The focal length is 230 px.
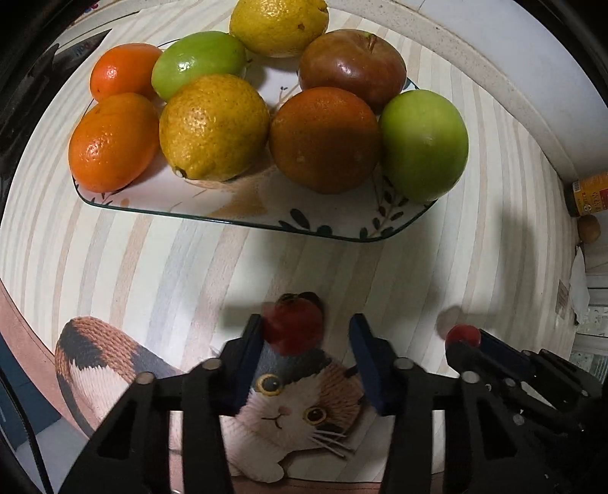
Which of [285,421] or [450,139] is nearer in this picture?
[450,139]

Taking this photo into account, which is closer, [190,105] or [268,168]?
[190,105]

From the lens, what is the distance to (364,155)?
91mm

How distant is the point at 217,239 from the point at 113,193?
0.252ft

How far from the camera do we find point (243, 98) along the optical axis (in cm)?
8.2

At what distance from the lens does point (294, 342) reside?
0.111 m

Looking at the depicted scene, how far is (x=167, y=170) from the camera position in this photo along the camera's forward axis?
0.394 ft

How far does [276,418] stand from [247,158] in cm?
15.5

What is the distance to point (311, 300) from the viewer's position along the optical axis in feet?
0.445

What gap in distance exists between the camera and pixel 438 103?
8.2 centimetres

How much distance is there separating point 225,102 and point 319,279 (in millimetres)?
106

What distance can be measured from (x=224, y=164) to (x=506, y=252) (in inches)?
9.54

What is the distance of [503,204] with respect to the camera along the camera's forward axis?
16.7cm

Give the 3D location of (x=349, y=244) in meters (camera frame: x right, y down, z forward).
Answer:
(0.027, -0.008, 0.141)

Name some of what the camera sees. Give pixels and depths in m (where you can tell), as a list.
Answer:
- stemmed cherry tomato (294, 330): 0.110 m
- patterned plate (265, 218): 0.110 m
- yellow-labelled jar (588, 192)
- dark stove (22, 95)

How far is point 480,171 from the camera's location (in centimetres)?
16.4

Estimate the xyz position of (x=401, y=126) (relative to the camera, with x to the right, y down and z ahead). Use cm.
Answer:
(4.4, -6.0, 8.9)

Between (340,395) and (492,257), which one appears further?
(492,257)
